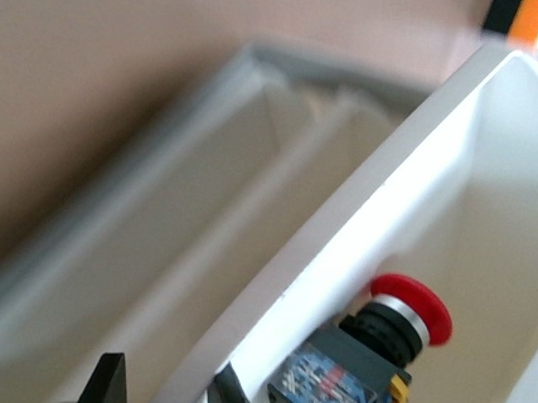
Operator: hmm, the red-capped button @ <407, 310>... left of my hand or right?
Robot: For the red-capped button @ <407, 310>, it's right.
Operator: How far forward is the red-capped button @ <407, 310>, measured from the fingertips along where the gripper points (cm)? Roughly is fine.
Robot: 4 cm.
